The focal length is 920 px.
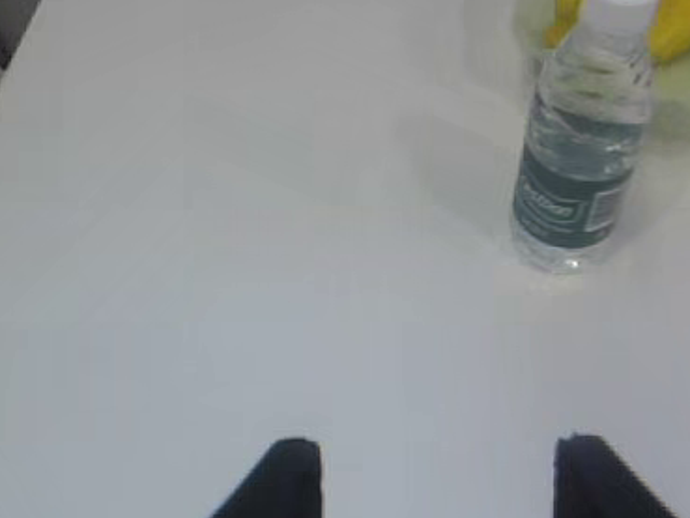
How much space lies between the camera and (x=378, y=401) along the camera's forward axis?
46.8cm

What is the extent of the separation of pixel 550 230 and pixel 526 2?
181 mm

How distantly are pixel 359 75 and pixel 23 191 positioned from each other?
8.79 inches

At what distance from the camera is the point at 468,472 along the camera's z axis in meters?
0.442

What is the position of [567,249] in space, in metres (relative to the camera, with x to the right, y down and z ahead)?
(0.122, -0.005, 0.495)

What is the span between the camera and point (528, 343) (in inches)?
19.12

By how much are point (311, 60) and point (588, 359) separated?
286mm

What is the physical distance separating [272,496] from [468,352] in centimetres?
39.1

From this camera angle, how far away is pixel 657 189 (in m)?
0.552

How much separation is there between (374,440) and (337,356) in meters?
0.053

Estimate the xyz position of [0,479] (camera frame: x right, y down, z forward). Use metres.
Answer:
(-0.160, 0.104, 0.450)

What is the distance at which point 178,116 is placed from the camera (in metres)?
0.600

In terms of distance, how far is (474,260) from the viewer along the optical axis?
52.1 centimetres

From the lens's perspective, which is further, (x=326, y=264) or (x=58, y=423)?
(x=326, y=264)

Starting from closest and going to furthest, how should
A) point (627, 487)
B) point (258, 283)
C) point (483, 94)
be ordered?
point (627, 487) → point (258, 283) → point (483, 94)

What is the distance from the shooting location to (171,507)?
43.8 centimetres

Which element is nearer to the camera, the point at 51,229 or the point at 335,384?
the point at 335,384

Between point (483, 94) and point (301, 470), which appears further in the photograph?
point (483, 94)

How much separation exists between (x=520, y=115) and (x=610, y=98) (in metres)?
0.180

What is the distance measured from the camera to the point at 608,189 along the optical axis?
45.8 cm

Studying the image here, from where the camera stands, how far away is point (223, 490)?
1.450ft

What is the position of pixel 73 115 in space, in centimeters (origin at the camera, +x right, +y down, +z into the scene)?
(-17.1, -9.1, 60.4)

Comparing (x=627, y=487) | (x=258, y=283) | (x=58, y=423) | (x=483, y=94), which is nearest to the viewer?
(x=627, y=487)
